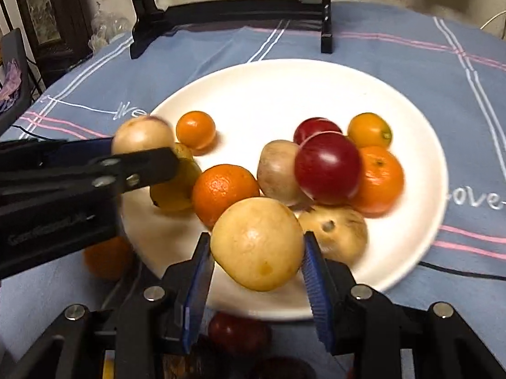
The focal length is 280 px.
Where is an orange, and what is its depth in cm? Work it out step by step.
Location: (223, 185)
Endpoints: (194, 210), (248, 171)
Size in the image = √((248 - 194)² + (210 - 171)²) = 67 px
Physical size ≈ 4.2 cm
Depth = focal length · physical size / size in the image = 280 · 4.2 / 67 = 17.6 cm
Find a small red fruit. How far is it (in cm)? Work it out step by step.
Location: (327, 167)
Endpoints: (328, 132), (328, 204)
Size in the image = 204 - 132 = 72 px
Physical size ≈ 4.1 cm
Depth = focal length · physical size / size in the image = 280 · 4.1 / 72 = 15.9 cm
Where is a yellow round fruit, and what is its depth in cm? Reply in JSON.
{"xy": [256, 242], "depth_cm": 9.7}
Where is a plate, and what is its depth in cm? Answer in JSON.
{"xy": [256, 103], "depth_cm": 27.9}
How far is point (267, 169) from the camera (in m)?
0.178
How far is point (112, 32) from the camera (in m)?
1.192
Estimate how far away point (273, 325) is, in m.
0.148
